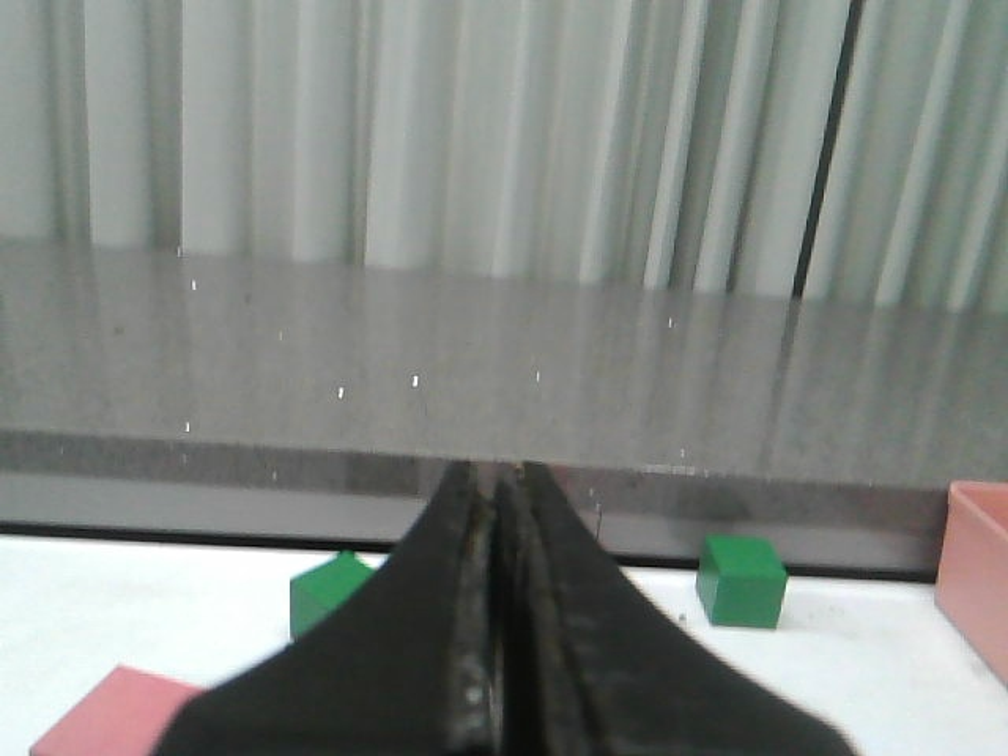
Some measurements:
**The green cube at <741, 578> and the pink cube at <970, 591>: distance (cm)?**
Roughly 17.2 cm.

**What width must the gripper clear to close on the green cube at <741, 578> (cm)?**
Roughly 6.4 cm.

